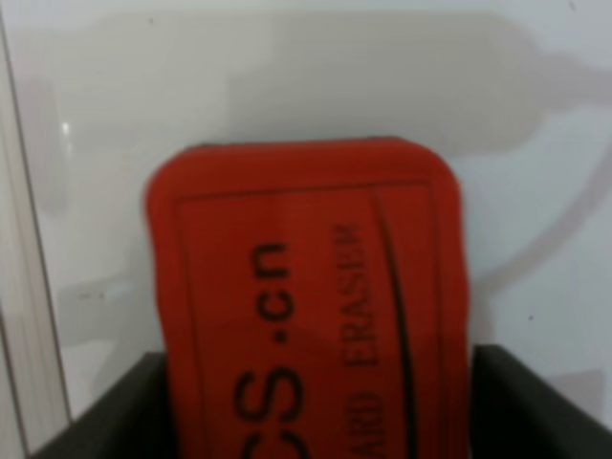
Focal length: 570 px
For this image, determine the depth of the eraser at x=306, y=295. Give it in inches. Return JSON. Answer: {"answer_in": 3.9}
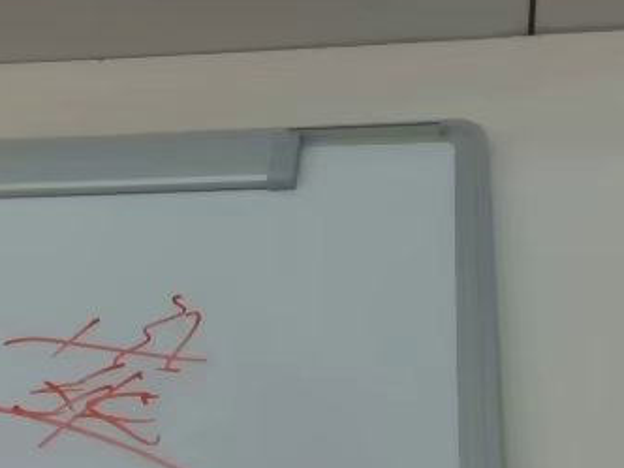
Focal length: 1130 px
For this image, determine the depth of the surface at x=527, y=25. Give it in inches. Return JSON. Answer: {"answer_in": 27.1}
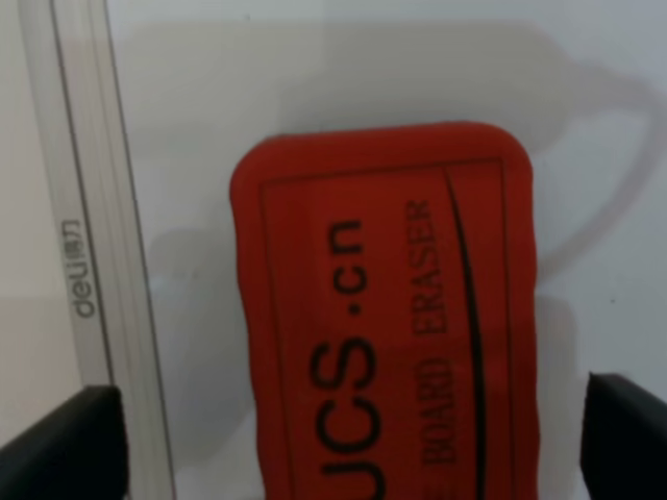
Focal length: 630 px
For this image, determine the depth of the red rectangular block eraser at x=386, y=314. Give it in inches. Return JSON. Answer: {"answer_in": 4.7}
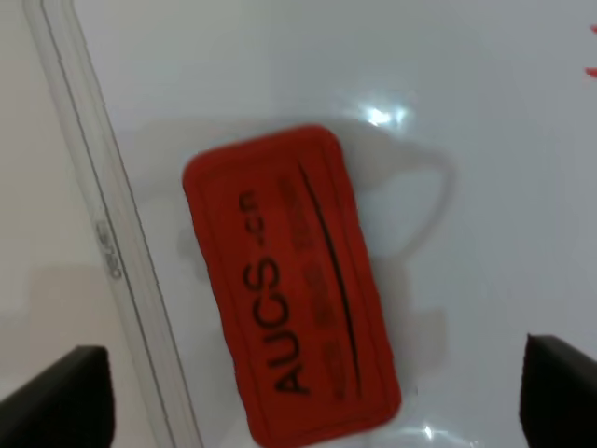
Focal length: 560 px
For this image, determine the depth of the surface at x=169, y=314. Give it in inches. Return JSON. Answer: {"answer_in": 8.5}
